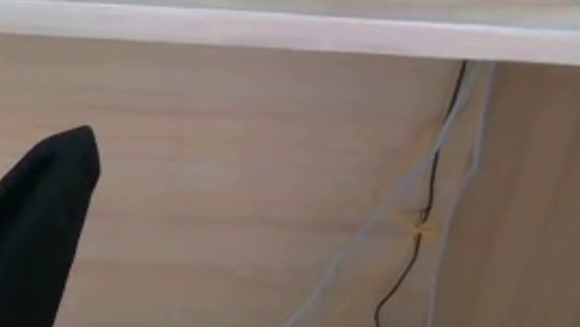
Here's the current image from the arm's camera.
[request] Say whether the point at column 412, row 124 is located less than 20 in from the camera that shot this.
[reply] no
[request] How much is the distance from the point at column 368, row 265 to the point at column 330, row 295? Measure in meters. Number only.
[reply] 0.100
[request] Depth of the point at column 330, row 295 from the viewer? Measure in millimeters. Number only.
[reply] 1174
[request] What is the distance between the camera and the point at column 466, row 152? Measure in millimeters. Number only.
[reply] 940
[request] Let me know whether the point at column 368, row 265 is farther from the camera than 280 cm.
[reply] no
